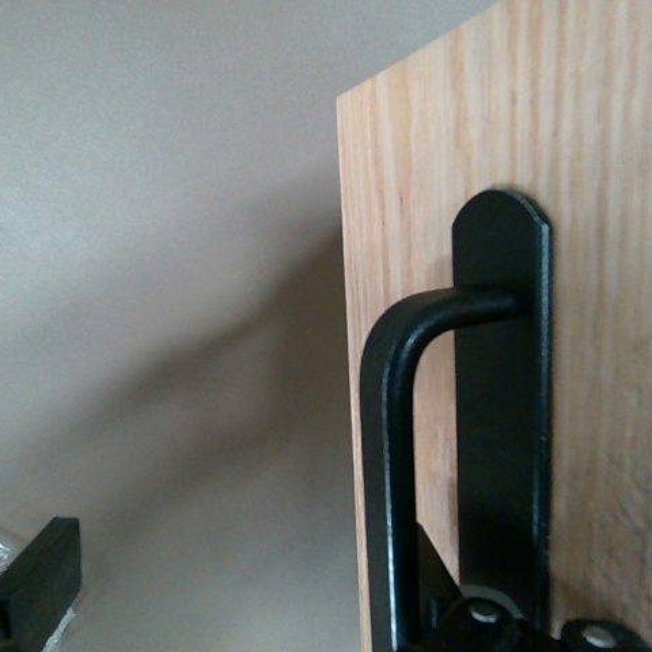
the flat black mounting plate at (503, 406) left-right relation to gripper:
right
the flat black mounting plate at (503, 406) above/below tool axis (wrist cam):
1.6 in up
